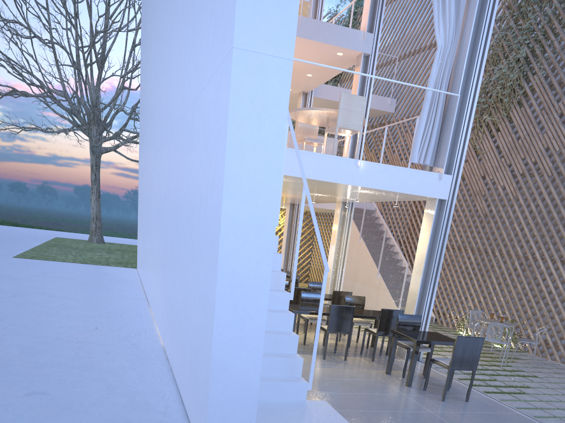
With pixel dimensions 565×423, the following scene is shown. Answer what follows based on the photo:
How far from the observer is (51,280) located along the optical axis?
6.56 metres

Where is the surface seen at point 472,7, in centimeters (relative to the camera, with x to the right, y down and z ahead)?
(126, -125, 431)

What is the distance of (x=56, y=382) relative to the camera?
267 cm

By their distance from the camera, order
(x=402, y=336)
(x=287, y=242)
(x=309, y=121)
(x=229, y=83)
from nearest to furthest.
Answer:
(x=229, y=83)
(x=402, y=336)
(x=309, y=121)
(x=287, y=242)

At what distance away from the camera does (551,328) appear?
16.6 ft

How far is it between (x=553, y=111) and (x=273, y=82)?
15.2 feet

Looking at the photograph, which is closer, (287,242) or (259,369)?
(259,369)

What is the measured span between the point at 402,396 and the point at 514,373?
1561 mm

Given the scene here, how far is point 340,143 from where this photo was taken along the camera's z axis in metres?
9.60

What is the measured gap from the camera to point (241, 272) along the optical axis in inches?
74.6

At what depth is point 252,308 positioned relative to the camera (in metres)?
1.91

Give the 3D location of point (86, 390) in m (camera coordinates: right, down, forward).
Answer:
(-1.02, 0.87, 2.60)

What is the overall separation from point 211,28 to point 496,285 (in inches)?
179

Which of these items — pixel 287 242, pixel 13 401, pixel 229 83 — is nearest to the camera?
pixel 229 83

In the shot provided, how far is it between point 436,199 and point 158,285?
2.26m

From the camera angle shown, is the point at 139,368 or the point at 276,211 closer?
the point at 276,211

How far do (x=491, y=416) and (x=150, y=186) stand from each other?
14.0 ft

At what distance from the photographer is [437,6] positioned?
14.2 feet

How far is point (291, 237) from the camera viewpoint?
781 cm

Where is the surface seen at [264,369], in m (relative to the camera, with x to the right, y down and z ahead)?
(-0.08, 0.72, 2.48)

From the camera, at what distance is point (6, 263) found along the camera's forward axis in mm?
7798

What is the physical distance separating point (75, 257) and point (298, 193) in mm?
5795
